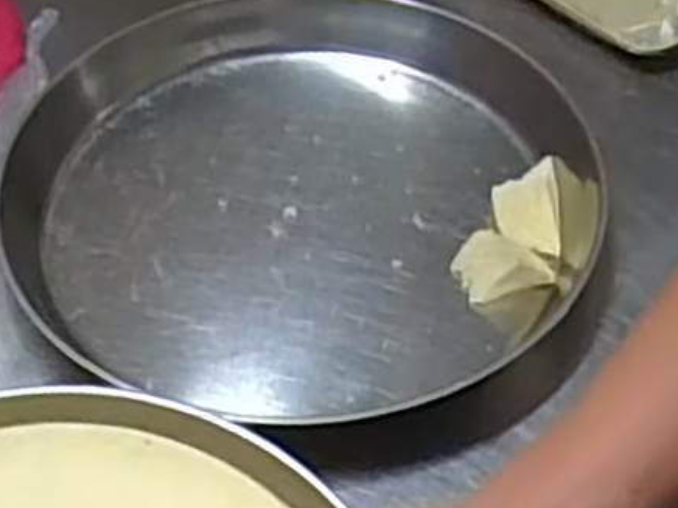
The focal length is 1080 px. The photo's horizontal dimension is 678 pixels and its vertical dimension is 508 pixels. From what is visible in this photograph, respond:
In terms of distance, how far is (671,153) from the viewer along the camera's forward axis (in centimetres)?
78.8

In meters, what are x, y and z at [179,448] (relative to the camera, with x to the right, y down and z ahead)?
(-0.085, 0.103, 0.574)

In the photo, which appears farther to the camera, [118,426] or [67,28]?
[67,28]

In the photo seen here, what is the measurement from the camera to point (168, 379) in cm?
65.8

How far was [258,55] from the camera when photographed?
2.826 feet

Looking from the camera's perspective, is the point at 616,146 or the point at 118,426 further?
the point at 616,146

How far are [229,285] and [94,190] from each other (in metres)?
0.138

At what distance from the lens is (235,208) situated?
0.752 metres

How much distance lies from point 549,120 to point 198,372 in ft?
1.031

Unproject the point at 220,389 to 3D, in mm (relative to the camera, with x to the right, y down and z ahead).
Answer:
(-73, 82, 656)

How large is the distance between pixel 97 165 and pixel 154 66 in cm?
10.7

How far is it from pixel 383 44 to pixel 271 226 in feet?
0.679

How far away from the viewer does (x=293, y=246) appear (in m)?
0.732

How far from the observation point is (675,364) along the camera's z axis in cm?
40.6

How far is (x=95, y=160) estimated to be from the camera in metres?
0.789

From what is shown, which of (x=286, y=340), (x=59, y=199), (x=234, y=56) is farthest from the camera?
(x=234, y=56)

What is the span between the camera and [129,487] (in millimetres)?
564

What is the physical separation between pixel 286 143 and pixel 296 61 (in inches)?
3.66

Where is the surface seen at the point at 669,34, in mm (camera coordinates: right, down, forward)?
(251, -169, 859)

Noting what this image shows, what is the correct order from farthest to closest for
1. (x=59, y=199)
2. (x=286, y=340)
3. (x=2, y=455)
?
(x=59, y=199), (x=286, y=340), (x=2, y=455)

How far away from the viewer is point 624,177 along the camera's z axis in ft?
2.533

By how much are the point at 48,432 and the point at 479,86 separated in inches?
16.46
